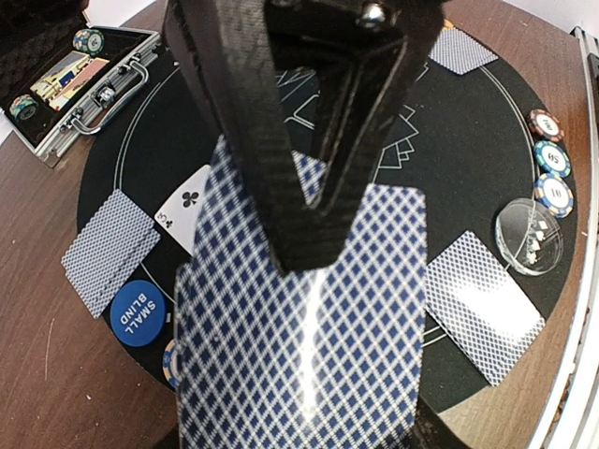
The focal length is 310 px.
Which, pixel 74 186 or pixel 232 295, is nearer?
pixel 232 295

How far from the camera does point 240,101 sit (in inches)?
2.17

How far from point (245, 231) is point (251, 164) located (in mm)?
16

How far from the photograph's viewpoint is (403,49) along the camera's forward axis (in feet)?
0.217

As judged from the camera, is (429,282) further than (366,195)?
Yes

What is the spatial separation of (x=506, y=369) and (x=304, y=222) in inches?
7.37

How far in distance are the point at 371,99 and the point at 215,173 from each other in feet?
0.138

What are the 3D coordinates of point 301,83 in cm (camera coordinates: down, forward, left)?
(-14.3, 27.7, 0.6)

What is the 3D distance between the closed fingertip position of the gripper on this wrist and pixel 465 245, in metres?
0.160

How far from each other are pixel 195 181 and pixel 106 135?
0.143m

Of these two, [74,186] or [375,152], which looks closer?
[375,152]

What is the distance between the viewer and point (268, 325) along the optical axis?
67mm

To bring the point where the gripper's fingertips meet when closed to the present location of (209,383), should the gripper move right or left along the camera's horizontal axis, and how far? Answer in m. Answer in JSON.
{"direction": "left", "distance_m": 0.022}

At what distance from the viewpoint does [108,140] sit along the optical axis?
0.272 meters

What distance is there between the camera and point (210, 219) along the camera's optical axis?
6.9cm

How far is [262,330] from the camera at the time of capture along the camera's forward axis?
0.217 ft

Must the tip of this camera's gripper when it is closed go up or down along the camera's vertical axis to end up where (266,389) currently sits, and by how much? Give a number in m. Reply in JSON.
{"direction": "up", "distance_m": 0.019}

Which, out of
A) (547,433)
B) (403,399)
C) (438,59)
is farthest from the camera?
(438,59)

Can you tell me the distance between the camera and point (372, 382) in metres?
0.066

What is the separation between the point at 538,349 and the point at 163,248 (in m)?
0.284

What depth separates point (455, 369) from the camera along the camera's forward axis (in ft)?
0.563

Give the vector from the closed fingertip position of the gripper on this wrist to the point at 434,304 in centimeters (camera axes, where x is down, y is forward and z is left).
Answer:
(-0.8, 9.3, -8.0)

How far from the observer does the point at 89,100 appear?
0.273m

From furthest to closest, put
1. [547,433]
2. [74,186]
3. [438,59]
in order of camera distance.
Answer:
[438,59]
[74,186]
[547,433]

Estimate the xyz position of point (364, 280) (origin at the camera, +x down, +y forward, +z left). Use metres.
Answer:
(0.011, 0.074, -0.014)

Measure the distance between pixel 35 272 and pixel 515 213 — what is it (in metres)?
0.423

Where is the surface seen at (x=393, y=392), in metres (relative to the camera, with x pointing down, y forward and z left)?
(0.037, 0.066, -0.020)
